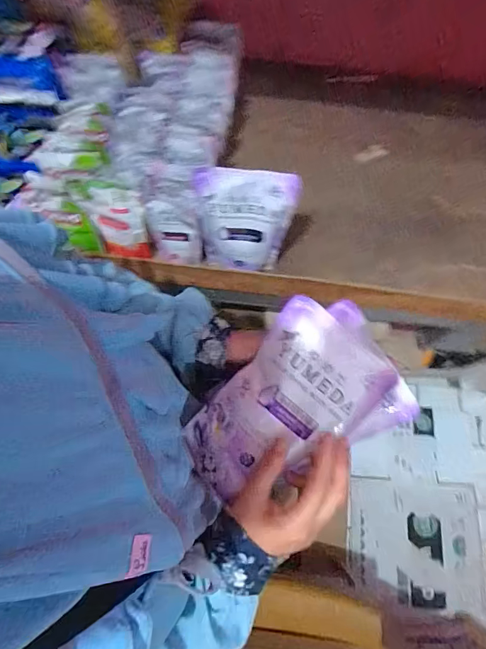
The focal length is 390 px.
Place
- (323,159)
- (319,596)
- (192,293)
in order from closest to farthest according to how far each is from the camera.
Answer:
(192,293) → (323,159) → (319,596)

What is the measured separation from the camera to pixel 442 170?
75.0cm

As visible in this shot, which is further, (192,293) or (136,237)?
(136,237)

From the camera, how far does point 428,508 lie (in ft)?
4.115

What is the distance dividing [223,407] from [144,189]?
35.9cm

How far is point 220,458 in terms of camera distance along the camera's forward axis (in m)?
0.385

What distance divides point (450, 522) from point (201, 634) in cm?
119.6

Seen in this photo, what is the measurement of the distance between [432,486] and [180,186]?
1248mm

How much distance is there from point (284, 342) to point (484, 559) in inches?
51.79

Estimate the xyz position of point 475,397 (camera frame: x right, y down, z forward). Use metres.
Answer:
(0.820, 0.258, 1.366)

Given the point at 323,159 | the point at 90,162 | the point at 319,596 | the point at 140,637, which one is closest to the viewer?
the point at 140,637

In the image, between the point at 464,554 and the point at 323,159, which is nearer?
the point at 323,159

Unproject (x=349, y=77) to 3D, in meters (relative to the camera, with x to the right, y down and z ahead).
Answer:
(0.212, -0.494, 0.775)

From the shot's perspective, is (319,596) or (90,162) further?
(319,596)

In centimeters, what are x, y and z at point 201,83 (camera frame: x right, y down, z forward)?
(-6.5, -38.2, 61.5)

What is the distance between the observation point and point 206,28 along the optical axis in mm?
638

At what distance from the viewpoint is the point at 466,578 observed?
46.27 inches

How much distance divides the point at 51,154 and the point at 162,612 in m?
0.617

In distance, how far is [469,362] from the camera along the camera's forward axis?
3.395ft

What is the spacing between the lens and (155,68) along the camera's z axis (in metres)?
0.633

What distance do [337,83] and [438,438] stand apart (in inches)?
44.44

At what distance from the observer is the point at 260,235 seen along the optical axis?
22.22 inches

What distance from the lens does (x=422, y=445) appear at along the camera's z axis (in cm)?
132.3
